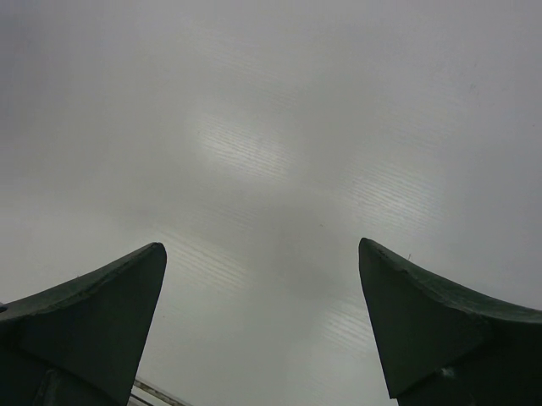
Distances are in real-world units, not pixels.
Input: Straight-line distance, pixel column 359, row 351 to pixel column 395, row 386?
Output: 24.7 cm
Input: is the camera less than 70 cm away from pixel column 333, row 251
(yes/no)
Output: Yes
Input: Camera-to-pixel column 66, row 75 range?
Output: 39.7 cm
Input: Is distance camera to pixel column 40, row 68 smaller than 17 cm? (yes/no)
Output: No
